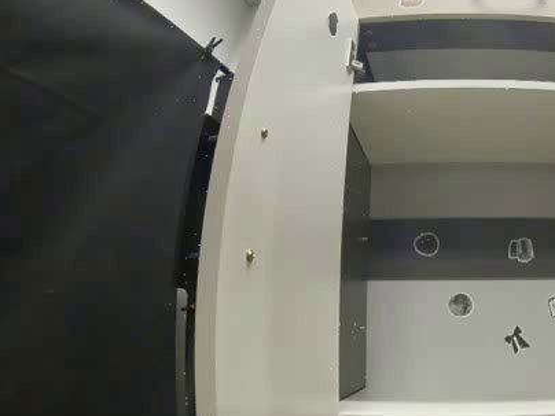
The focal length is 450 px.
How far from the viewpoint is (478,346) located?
62.5 cm

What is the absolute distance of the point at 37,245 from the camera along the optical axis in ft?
2.663

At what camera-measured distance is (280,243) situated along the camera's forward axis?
323 millimetres

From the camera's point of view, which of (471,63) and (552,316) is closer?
(552,316)

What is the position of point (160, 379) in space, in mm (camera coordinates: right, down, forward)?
(-315, 450, 989)

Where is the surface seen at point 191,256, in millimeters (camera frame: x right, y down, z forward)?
(-240, 139, 1198)

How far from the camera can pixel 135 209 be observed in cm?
105.6

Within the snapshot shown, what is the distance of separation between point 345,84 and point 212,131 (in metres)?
0.882

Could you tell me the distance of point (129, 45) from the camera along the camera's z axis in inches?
42.74

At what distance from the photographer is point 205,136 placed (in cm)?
133.5

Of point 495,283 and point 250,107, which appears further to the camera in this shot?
point 495,283

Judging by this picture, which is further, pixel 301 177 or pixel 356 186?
pixel 356 186

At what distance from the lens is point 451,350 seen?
64.0 centimetres

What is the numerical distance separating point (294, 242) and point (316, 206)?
72mm

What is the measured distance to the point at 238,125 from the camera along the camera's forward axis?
272mm

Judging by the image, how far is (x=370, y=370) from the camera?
2.236 ft

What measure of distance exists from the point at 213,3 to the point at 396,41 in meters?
1.855

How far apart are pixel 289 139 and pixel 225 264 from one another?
147 mm

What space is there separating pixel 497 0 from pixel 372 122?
0.304 m

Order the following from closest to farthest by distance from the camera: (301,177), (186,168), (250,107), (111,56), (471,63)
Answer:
(250,107) → (301,177) → (471,63) → (111,56) → (186,168)

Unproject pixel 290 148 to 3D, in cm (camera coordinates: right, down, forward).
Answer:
(0.9, -5.4, 35.6)

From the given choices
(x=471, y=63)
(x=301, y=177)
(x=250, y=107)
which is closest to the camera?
(x=250, y=107)

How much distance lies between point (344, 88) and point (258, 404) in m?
0.429
